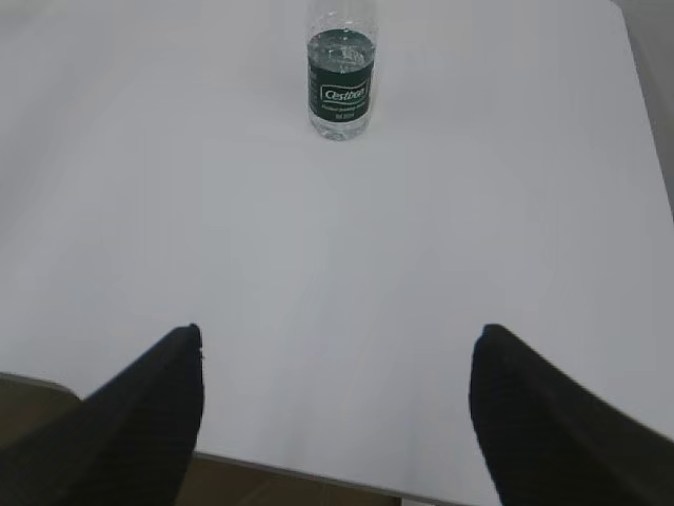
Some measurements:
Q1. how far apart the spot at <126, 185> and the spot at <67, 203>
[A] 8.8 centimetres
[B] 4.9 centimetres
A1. [B] 4.9 centimetres

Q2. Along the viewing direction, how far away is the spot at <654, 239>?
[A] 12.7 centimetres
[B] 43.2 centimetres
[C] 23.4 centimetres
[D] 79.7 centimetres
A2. [B] 43.2 centimetres

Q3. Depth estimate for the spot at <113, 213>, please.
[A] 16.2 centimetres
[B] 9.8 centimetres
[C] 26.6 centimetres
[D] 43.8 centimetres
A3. [D] 43.8 centimetres

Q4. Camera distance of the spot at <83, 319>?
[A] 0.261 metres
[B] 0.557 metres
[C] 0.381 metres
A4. [C] 0.381 metres

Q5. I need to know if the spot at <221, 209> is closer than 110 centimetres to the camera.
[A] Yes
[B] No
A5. [A] Yes

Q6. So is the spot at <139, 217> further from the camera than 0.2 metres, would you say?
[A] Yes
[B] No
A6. [A] Yes

